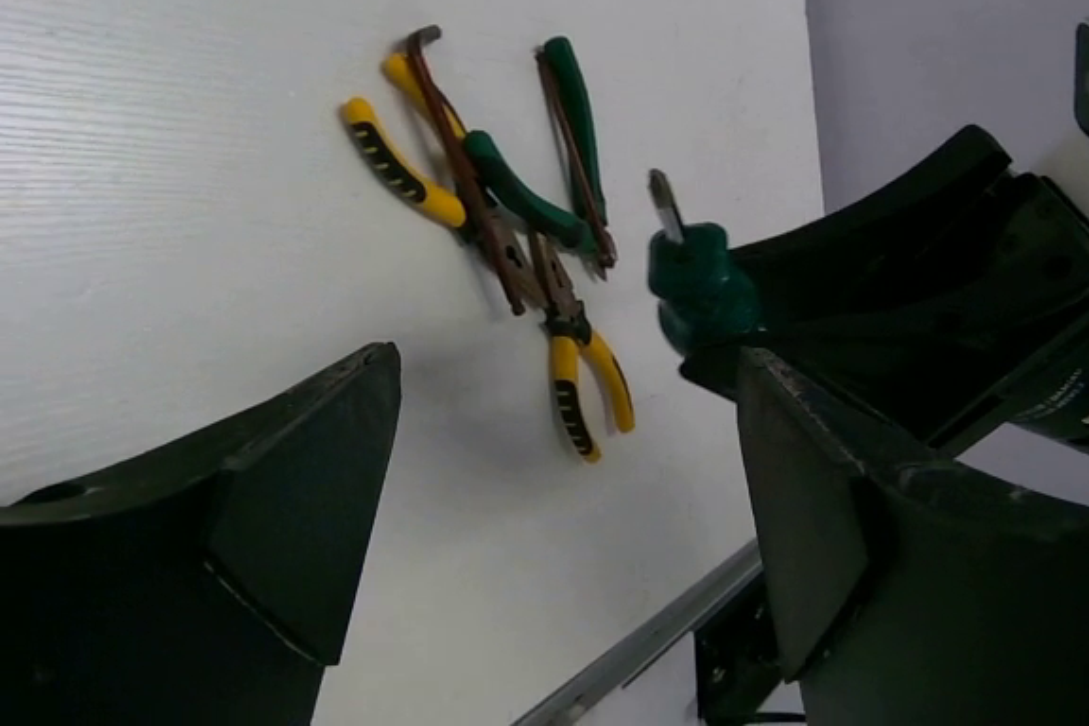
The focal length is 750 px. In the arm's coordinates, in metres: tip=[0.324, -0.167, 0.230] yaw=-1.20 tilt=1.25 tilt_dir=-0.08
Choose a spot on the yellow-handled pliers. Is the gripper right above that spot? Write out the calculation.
Yellow-handled pliers: at (386, 159)
Going straight down, the gripper lands at: (136, 371)
Offset right in the image: about 0.097 m
Offset up in the image: about 0.103 m
Image right, in the arm's axes = (cos(yaw), sin(yaw)) = (cos(-1.20), sin(-1.20)) = (0.362, -0.932)
Image up, in the arm's axes = (-sin(yaw), cos(yaw)) = (0.932, 0.362)
Move = offset right * image right + offset up * image up = 0.097 * (0.362, -0.932) + 0.103 * (0.932, 0.362) = (0.131, -0.053) m
Goal = tip + move = (0.324, -0.167) + (0.131, -0.053) = (0.455, -0.220) m
Distance to move = sqrt(0.131^2 + (-0.053)^2) = 0.141 m
Lined up (within 0.02 m)? 0.141 >= 0.02, so no
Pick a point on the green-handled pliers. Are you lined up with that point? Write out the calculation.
Green-handled pliers: at (577, 129)
Going straight down, the gripper lands at: (136, 371)
Offset right in the image: about 0.237 m
Offset up in the image: about 0.156 m
Image right, in the arm's axes = (cos(yaw), sin(yaw)) = (cos(-1.20), sin(-1.20)) = (0.362, -0.932)
Image up, in the arm's axes = (-sin(yaw), cos(yaw)) = (0.932, 0.362)
Move = offset right * image right + offset up * image up = 0.237 * (0.362, -0.932) + 0.156 * (0.932, 0.362) = (0.231, -0.164) m
Goal = tip + move = (0.324, -0.167) + (0.231, -0.164) = (0.555, -0.331) m
Distance to move = sqrt(0.231^2 + (-0.164)^2) = 0.283 m
Lined up (within 0.02 m)? 0.283 >= 0.02, so no
